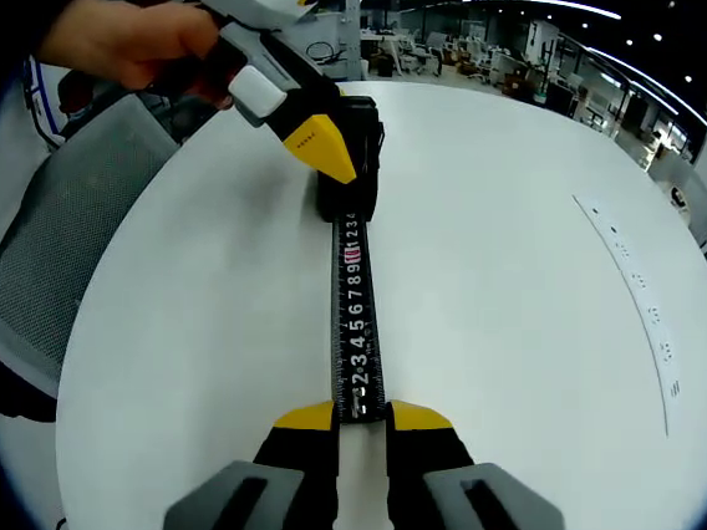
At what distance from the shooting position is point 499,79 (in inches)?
127.73

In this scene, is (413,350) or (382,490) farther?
(413,350)

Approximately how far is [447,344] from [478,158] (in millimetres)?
236

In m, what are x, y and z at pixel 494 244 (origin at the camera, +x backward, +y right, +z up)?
(-0.186, 0.111, 0.017)

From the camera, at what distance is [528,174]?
10.03 inches

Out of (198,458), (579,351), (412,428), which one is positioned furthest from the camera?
(579,351)

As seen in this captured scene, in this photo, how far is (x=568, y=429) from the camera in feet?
0.316

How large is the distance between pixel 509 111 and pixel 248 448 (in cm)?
65.5

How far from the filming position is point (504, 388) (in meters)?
0.121

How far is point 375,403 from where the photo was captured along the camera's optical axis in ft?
0.354

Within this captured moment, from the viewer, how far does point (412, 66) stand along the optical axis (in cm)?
339.8

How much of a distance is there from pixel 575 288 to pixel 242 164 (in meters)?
0.361

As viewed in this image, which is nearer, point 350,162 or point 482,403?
point 482,403

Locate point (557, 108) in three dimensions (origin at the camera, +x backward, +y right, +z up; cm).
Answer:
(-288.4, 339.8, 275.7)

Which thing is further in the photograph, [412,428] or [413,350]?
[413,350]

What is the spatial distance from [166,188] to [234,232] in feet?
0.569

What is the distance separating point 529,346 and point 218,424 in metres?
0.194

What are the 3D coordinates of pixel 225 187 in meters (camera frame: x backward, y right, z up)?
(-0.250, -0.136, 0.084)

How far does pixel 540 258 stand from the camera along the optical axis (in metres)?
0.177

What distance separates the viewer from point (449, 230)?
7.73 inches

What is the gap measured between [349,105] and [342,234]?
0.297ft

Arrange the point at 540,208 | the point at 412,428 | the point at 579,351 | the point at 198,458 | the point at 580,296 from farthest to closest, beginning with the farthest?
the point at 540,208, the point at 580,296, the point at 579,351, the point at 198,458, the point at 412,428

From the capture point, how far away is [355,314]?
0.133m
